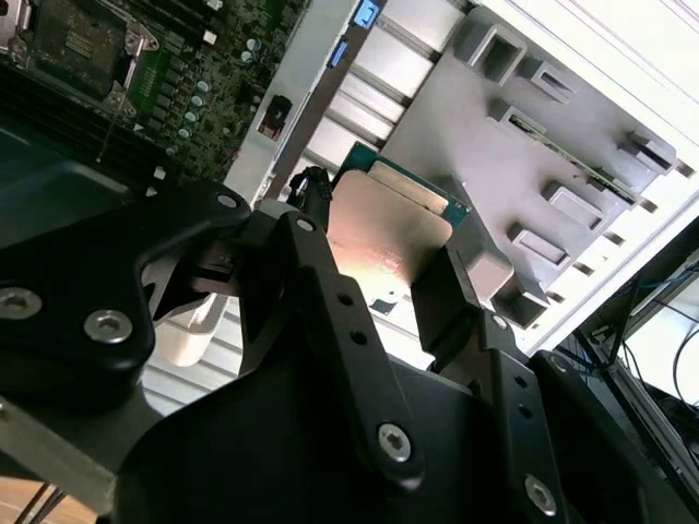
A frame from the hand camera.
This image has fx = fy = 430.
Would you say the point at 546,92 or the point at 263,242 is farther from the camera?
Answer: The point at 546,92.
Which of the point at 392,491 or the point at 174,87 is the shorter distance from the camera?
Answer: The point at 392,491.
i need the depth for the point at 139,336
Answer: Around 2.6 in.
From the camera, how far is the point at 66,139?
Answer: Around 13.8 in.
